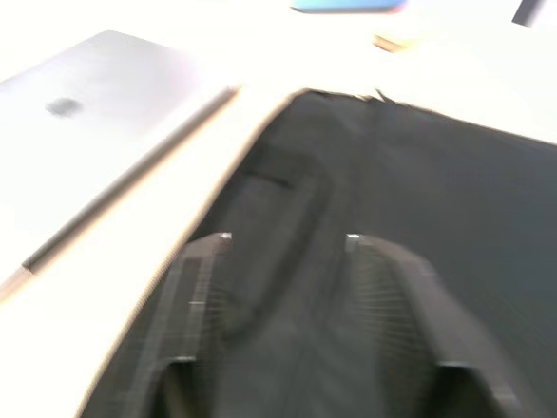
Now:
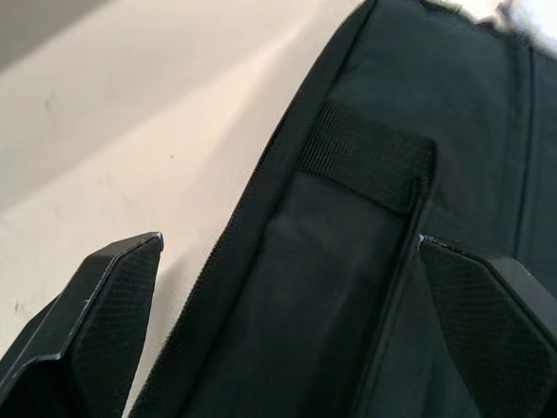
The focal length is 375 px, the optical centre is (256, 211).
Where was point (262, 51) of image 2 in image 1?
[239, 135]
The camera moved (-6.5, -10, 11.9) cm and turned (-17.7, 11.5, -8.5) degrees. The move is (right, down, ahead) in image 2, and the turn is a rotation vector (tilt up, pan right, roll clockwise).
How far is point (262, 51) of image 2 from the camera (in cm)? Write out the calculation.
Match in image 1: (239, 135)
Lens distortion: small
Corrected for the turn = (239, 135) rotated by (17.7, -11.5, 8.5) degrees = (177, -11)
Disparity in x = 177 - 262 = -85 px
Pixels from centre = 177 - 256 = -79 px
Depth = (focal length * move right - pixels from centre * move ahead) / disparity = (375 * (-6.5) - (-79) * 11.9) / (-85) = (-2437.5 - (-940.1)) / (-85) = -1497.4 / (-85) = 17.6 cm
